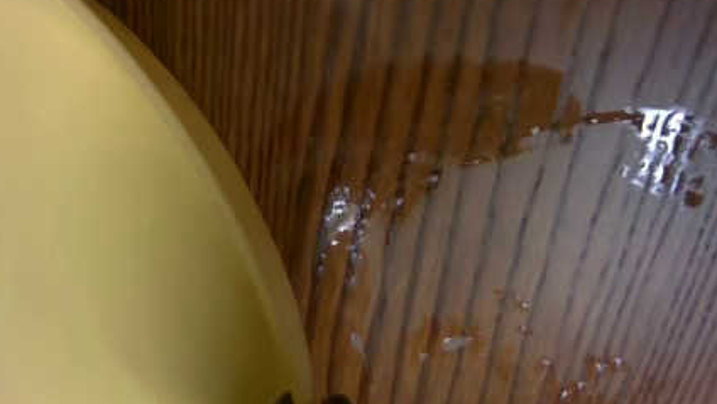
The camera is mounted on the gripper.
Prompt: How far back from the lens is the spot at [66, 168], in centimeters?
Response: 10.6

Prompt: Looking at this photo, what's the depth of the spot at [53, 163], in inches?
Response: 4.2

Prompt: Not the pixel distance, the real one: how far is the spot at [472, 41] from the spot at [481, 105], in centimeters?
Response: 1.8

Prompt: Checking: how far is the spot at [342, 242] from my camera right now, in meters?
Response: 0.171

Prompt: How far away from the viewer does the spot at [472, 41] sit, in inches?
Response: 6.0

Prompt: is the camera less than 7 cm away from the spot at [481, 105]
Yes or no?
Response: No.

